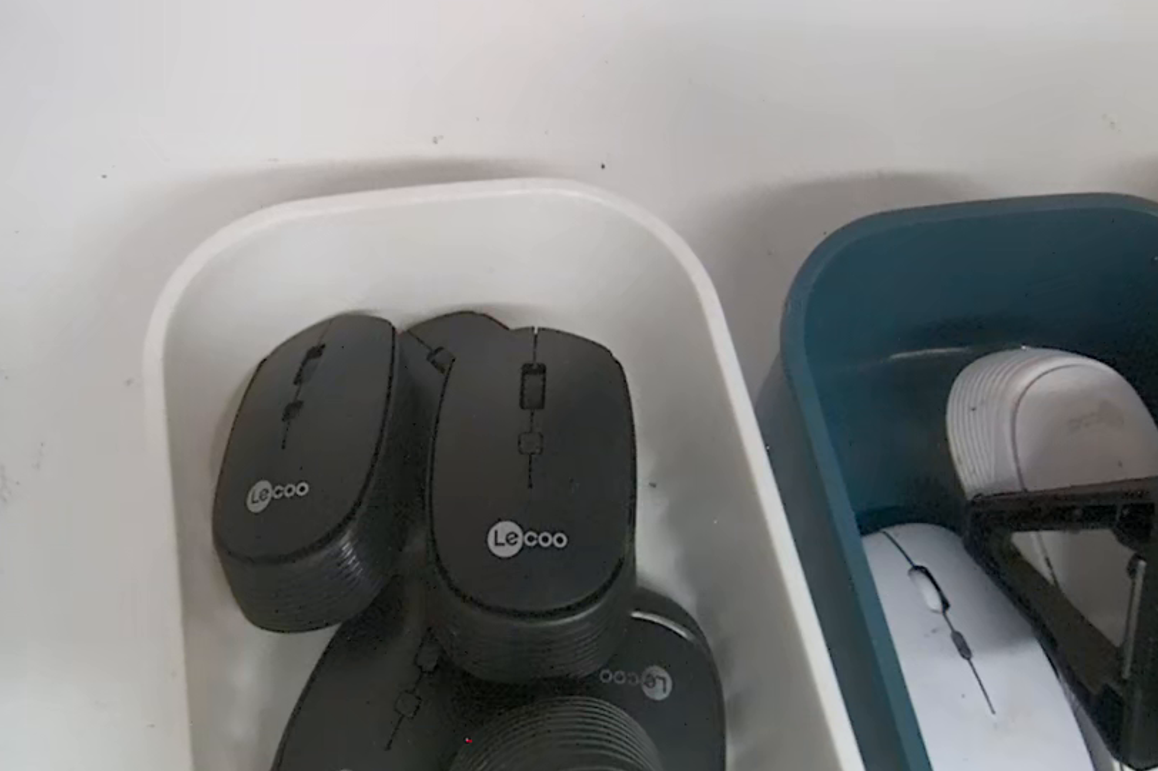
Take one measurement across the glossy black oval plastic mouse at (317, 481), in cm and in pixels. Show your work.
True size ≈ 9.5 cm
Edges: (295, 630), (343, 315)
Apparent size = √((343 − 295)² + (630 − 315)²) = 319 px
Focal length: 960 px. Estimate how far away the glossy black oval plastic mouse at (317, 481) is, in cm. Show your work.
Distance from the camera = focal length × true size / apparent size = 960 × 9.5 / 319 = 28.6 cm
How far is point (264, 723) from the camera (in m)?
0.286
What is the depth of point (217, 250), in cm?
27.4
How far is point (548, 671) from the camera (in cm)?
25.6
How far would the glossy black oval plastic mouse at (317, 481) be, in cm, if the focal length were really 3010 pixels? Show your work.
Distance from the camera = focal length × true size / apparent size = 3010 × 9.5 / 319 = 89.6 cm
